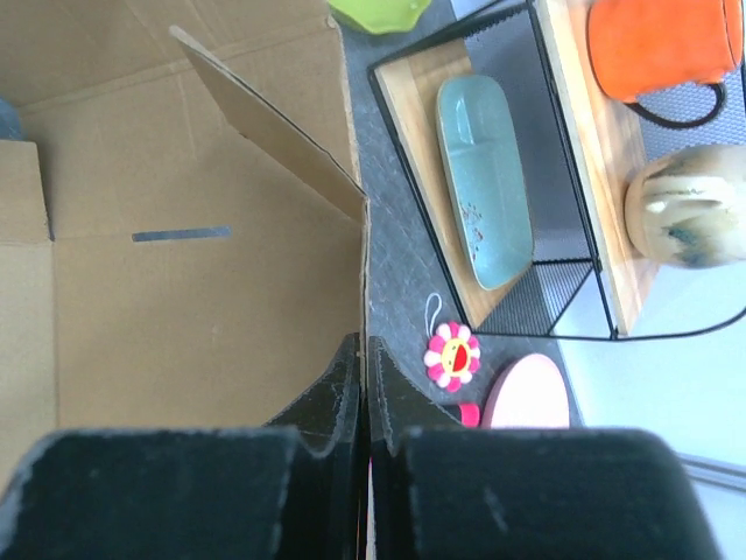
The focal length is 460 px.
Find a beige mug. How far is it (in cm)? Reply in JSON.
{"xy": [684, 204], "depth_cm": 33.7}
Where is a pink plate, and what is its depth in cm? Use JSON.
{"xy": [529, 393], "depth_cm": 58.8}
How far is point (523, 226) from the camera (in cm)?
52.9
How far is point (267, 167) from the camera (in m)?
0.167
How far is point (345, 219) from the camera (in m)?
0.158
